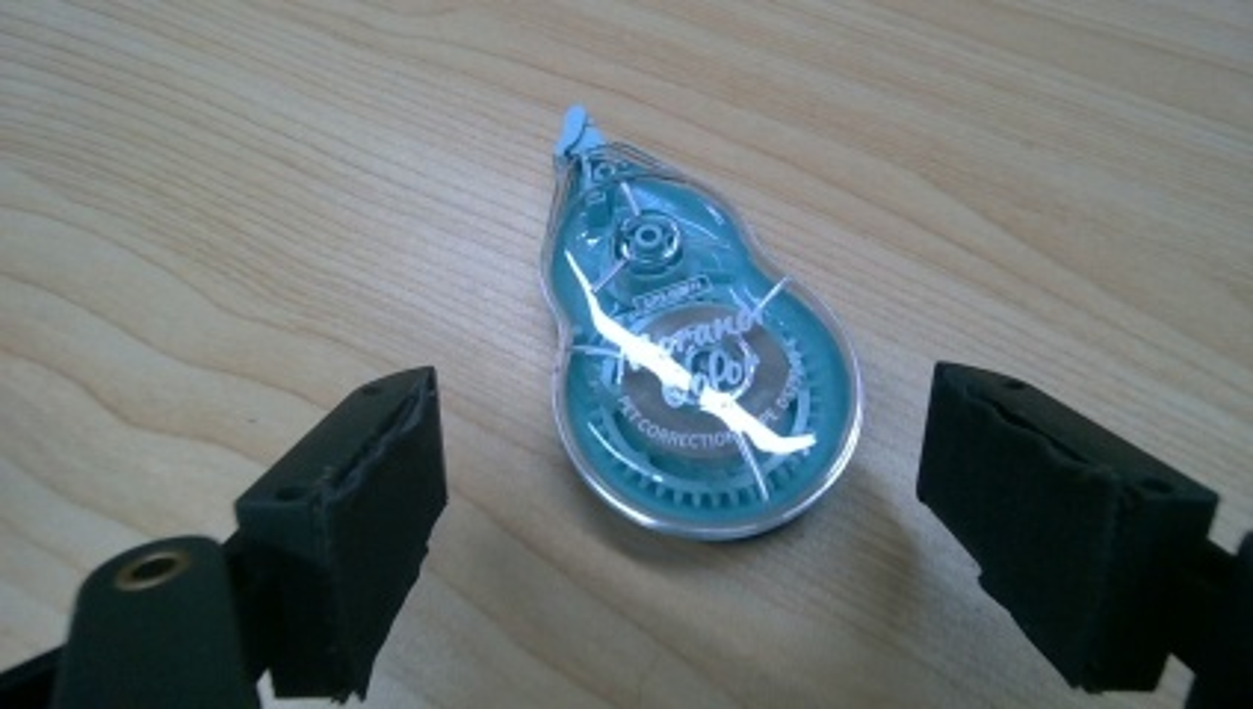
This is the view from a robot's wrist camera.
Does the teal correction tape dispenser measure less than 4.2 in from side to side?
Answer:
yep
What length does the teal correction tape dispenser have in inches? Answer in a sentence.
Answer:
The estimated length of the teal correction tape dispenser is 2.8 in.
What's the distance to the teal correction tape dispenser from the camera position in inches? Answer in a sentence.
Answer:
The distance between the camera and the teal correction tape dispenser comes out to 4.2 in.
